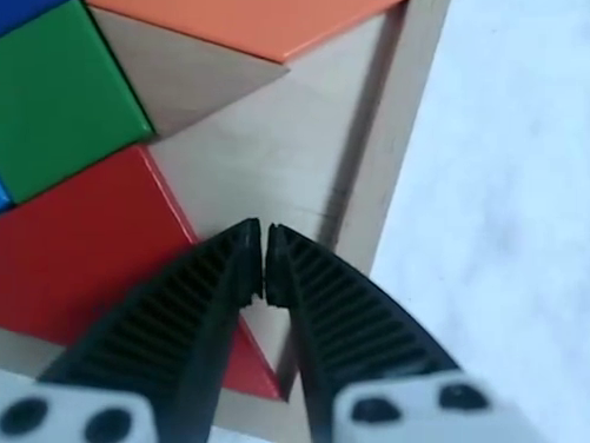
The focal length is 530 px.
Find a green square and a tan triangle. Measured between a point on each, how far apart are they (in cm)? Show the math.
Green square: pixel (45, 99), depth ≈ 13.0 cm
Tan triangle: pixel (184, 78), depth ≈ 13.4 cm
Difference in the image plane ≈ 3.4 cm
Depth difference = 13.4 - 13.0 = 0.4 cm
Distance = √(difference in the image plane² + depth difference²) = √(3.4² + 0.4²) = 3.4 cm
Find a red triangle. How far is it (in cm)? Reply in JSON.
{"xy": [42, 270], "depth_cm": 13.1}
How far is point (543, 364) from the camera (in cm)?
14.5
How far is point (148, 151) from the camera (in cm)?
13.7
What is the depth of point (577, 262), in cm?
14.7
